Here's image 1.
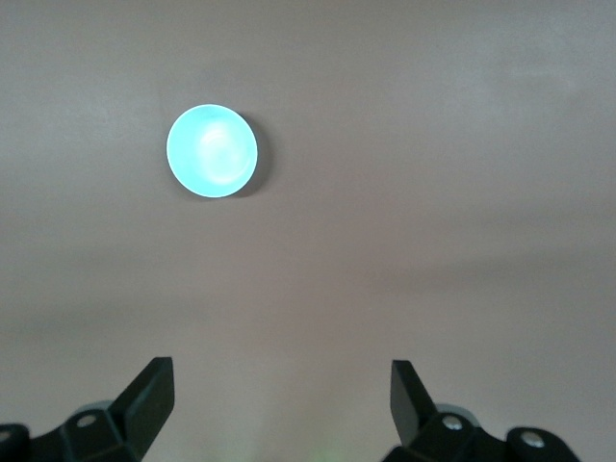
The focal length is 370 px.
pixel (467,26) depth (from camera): 49 cm
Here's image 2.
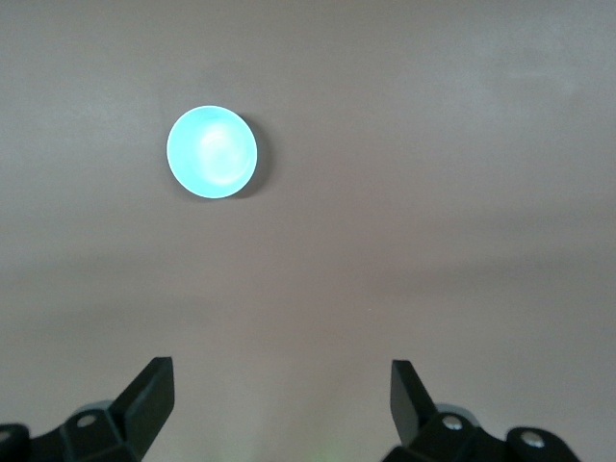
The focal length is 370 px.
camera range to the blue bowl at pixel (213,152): 53 cm
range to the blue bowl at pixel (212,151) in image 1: 53 cm
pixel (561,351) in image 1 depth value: 60 cm
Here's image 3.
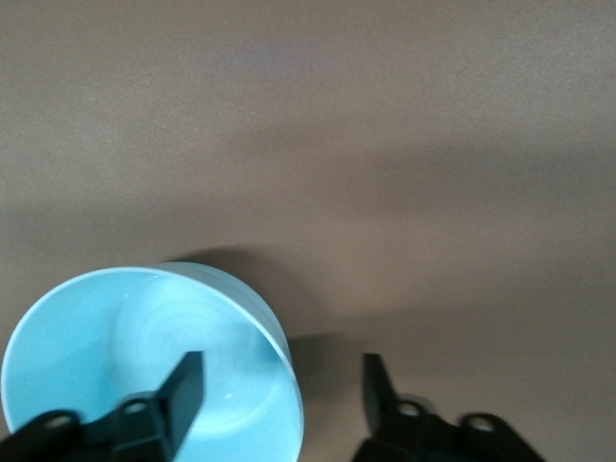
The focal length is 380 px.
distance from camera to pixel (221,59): 16 cm
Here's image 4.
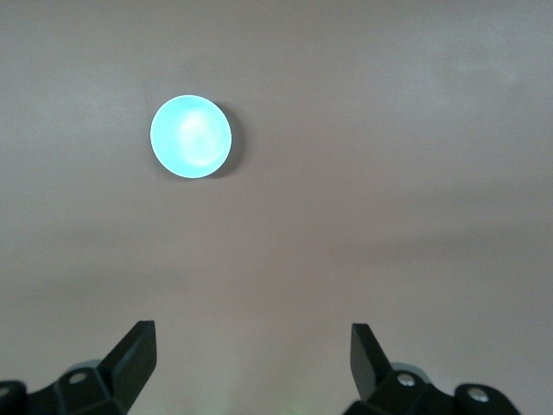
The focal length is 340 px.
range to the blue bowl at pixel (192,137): 53 cm
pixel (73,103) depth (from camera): 52 cm
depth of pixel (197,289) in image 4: 59 cm
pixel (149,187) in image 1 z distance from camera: 54 cm
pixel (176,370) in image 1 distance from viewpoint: 61 cm
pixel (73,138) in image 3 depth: 17 cm
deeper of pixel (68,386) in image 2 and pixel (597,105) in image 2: pixel (68,386) in image 2
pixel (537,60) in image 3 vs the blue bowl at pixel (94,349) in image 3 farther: the blue bowl at pixel (94,349) in image 3
